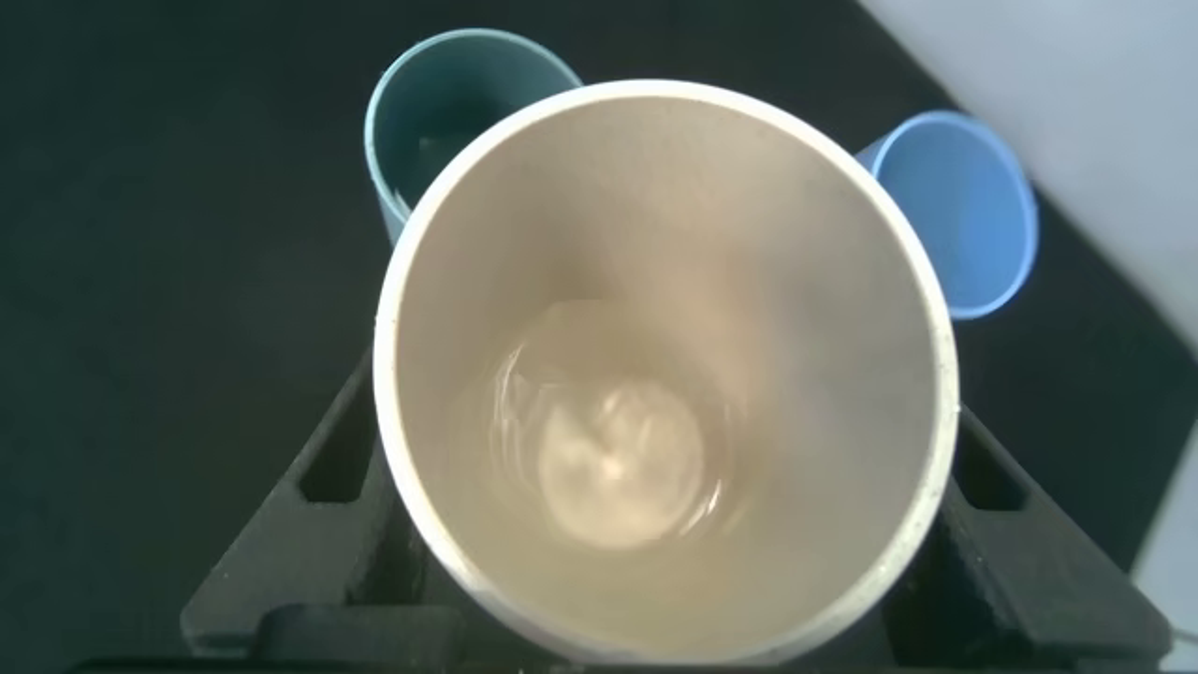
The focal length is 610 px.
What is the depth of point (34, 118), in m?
0.235
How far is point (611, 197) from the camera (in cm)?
10.1
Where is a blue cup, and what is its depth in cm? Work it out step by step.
Location: (946, 169)
Opposite edges: (913, 119), (1016, 290)
Size in pixels = √((1016 − 913)² + (290 − 119)²) = 200 px
Physical size ≈ 7.8 cm
Distance from the camera = focal length × physical size ÷ size in pixels = 610 × 7.8 ÷ 200 = 23.8 cm
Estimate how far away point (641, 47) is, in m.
0.309
